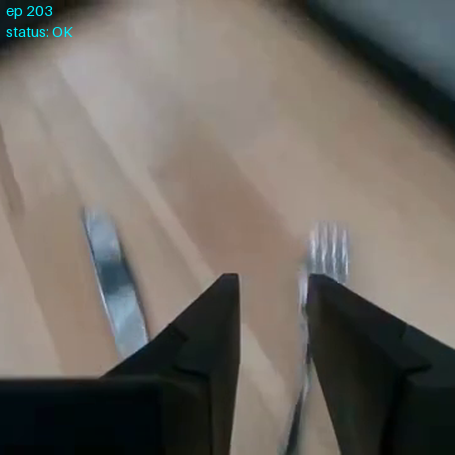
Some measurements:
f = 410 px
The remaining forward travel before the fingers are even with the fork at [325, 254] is 10 cm.
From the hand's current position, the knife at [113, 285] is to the left.
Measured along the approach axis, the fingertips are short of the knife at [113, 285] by 11 cm.
